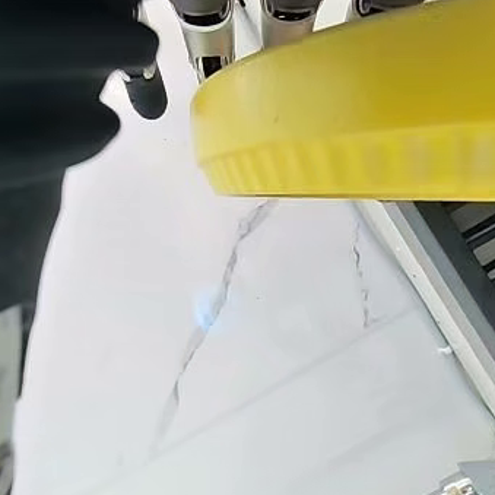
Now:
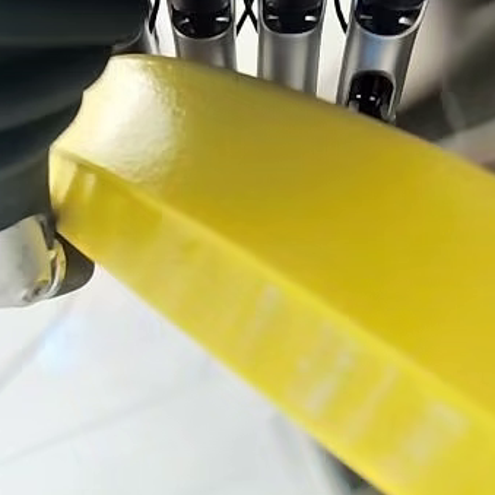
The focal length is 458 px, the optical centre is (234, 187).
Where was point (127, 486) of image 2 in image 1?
[310, 440]
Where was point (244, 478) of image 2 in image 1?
[421, 423]
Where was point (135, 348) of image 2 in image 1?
[289, 316]
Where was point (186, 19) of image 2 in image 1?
on the gripper
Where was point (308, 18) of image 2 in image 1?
on the gripper
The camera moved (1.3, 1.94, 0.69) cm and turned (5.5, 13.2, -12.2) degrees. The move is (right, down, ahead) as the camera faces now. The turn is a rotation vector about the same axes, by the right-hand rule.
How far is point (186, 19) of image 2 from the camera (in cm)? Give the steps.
Same point in image 1: it moves with the camera, so can't triangulate
Depth ~ 11.3 cm
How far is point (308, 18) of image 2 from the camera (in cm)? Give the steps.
Same point in image 1: it moves with the camera, so can't triangulate
Depth ~ 11.5 cm
